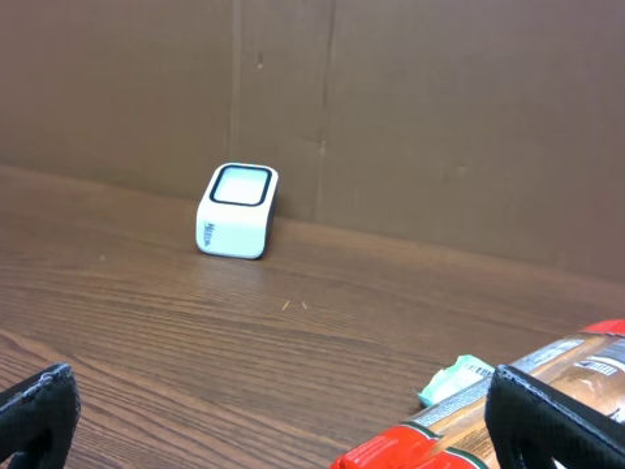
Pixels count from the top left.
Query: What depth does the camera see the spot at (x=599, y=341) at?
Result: 327 mm.
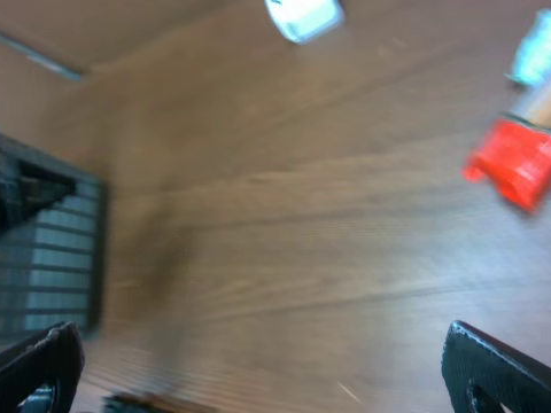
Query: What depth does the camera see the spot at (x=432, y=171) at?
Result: 447 mm.
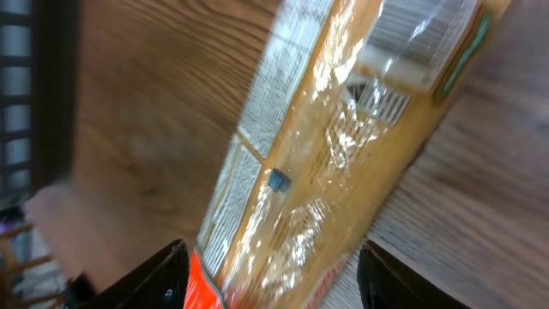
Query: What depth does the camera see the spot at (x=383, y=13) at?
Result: 91 mm.
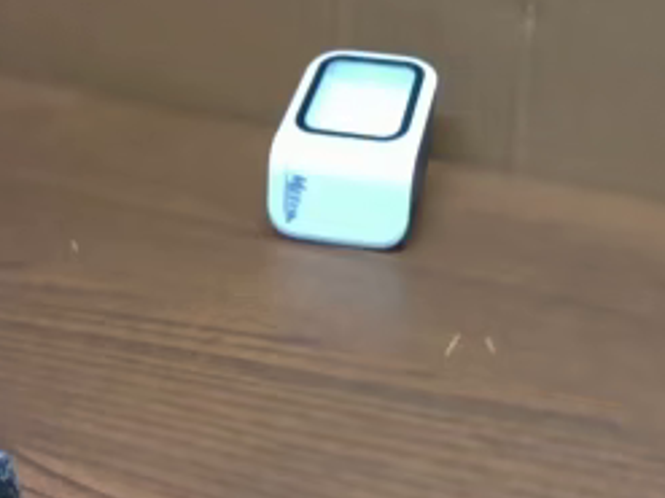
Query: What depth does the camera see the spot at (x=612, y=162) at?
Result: 611 mm.
